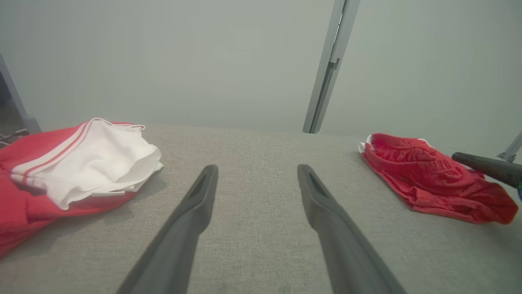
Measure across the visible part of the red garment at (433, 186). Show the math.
Physical size ≈ 7.7 cm
Opposite edges: (419, 212), (450, 158)
Apparent size = √((450 − 419)² + (212 − 158)²) = 62 px
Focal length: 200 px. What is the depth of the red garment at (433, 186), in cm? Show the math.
Distance from the camera = focal length × physical size ÷ apparent size = 200 × 7.7 ÷ 62 = 24.8 cm
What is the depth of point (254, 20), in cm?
55.1
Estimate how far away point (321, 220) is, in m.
0.074
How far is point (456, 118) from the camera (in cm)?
75.2
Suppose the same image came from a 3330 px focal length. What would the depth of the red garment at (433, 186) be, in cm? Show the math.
Distance from the camera = focal length × physical size ÷ apparent size = 3330 × 7.7 ÷ 62 = 413.6 cm
